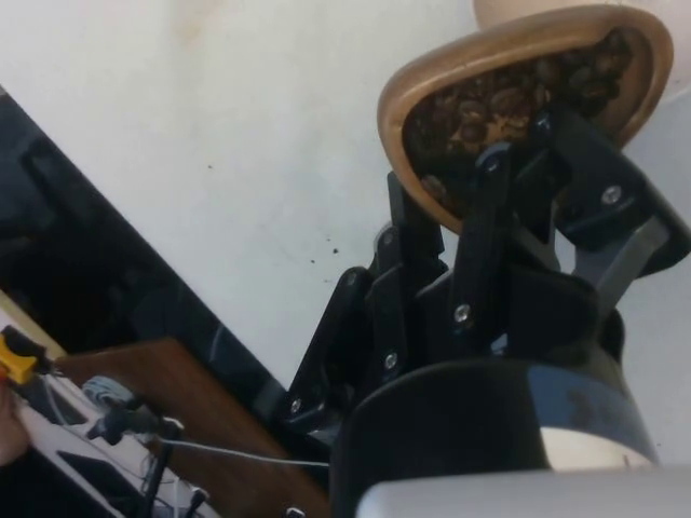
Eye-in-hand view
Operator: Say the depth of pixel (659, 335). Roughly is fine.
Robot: Approx. 46 cm
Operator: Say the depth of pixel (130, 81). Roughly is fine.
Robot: Approx. 52 cm
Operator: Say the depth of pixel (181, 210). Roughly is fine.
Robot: Approx. 61 cm
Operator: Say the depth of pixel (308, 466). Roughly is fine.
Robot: Approx. 101 cm
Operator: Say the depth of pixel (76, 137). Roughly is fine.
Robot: Approx. 60 cm
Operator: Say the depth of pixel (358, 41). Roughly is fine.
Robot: Approx. 41 cm
